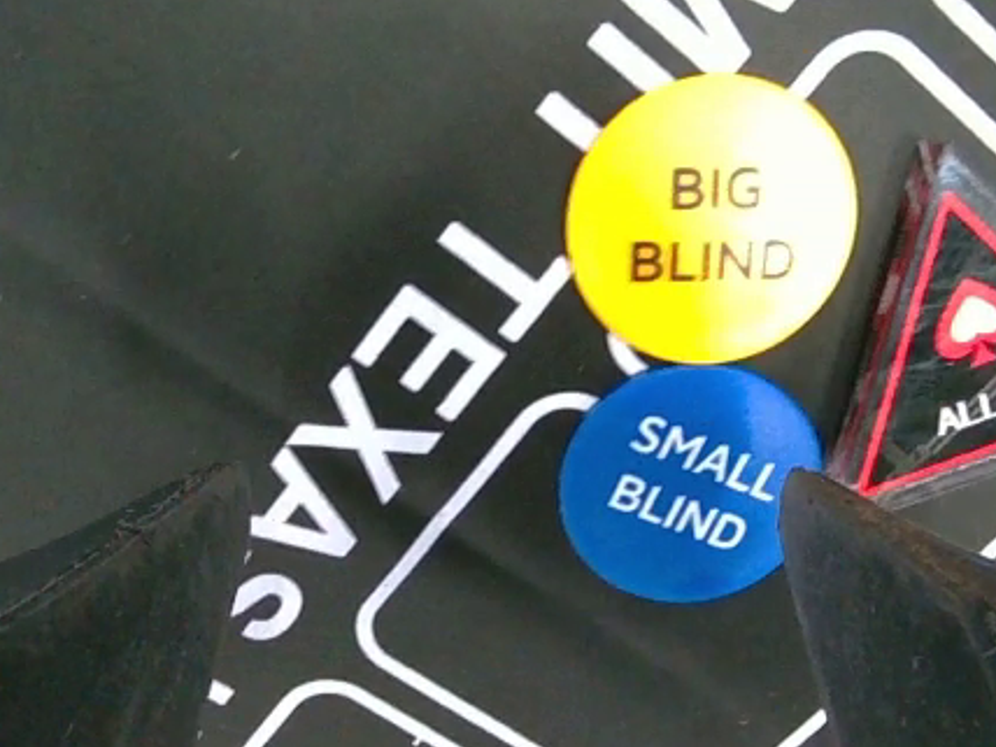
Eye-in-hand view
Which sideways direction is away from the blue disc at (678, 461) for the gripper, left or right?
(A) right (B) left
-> (B)
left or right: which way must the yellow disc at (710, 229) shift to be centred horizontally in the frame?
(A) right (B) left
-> (B)
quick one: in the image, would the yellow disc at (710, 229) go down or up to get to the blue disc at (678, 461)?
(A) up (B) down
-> (B)
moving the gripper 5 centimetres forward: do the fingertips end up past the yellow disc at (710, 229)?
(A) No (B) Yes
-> (B)
